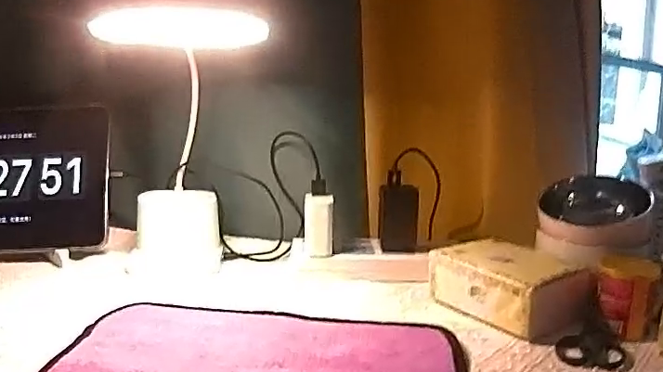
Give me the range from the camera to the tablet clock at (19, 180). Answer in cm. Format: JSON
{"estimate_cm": 57.3}

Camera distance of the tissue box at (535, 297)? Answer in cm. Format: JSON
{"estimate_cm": 45.7}

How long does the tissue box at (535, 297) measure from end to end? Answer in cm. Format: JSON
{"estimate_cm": 15.5}

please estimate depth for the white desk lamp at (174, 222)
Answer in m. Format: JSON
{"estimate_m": 0.594}

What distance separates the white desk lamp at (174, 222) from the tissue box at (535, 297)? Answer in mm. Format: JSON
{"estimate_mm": 384}

